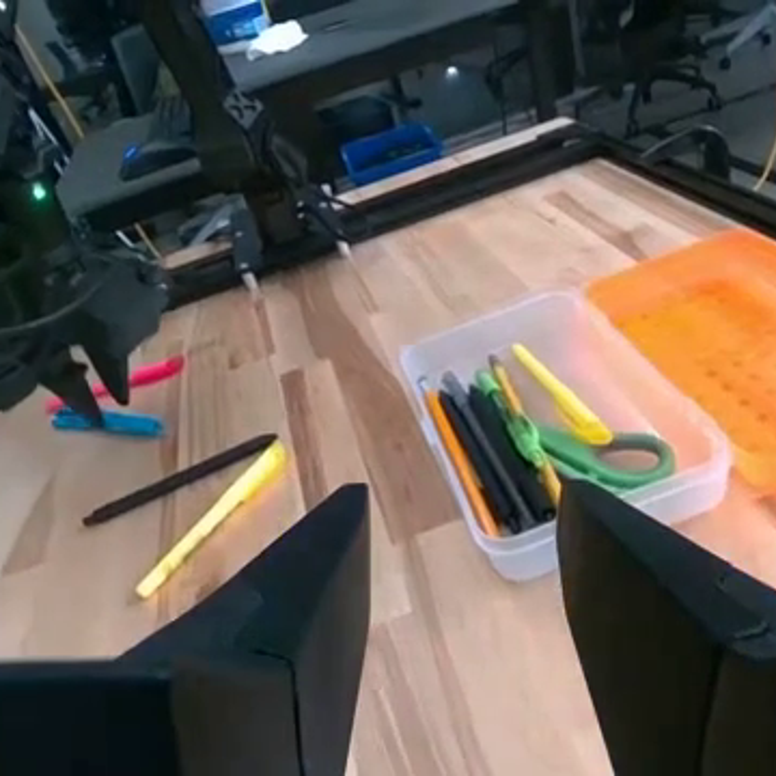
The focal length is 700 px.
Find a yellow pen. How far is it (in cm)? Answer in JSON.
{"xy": [268, 464], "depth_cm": 47.6}
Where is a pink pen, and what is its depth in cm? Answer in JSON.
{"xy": [154, 373], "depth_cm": 63.3}
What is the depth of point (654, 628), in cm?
7.1
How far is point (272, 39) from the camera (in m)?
1.172
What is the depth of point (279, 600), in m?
0.067
